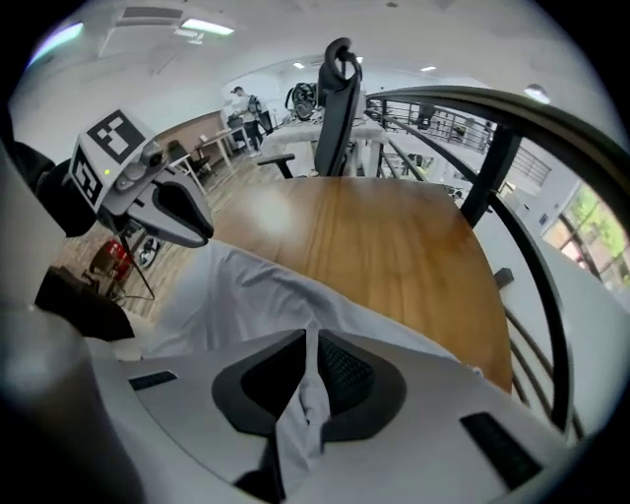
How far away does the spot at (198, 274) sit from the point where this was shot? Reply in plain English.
Around 260 mm.

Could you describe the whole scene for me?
A wide, rounded view looks across a brown wooden table beside a black railing, with a pale cloth held in the gripper at the bottom. Another gripper with black-and-white square markers is on the left. Behind the table are a black office chair, some desks and people standing in a bright room with white walls.

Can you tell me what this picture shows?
A gripper holds a piece of pale grey cloth at a wooden table, with a second gripper to the left and an open indoor workspace behind.

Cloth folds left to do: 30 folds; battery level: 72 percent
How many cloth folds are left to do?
30 folds

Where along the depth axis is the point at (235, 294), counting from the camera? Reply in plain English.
221 mm from the camera.

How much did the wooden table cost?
The photo can't tell me that.

